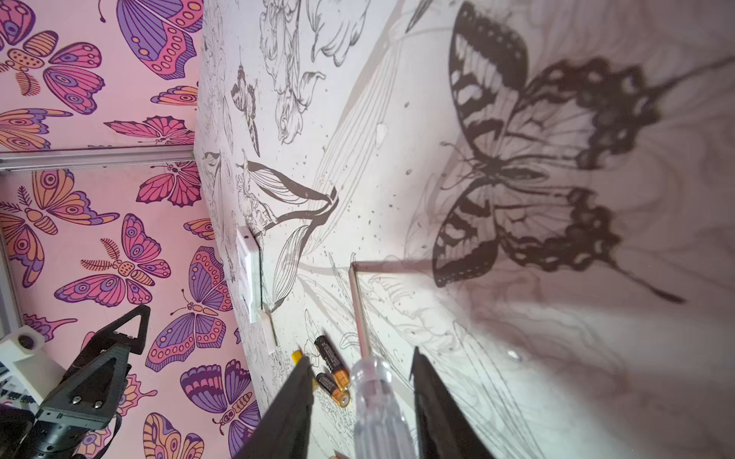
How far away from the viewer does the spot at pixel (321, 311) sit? About 218 millimetres from the camera.
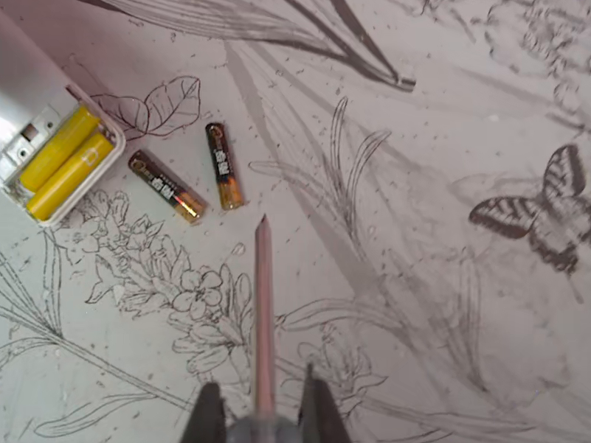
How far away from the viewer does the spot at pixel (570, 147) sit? About 311 millimetres from the camera.
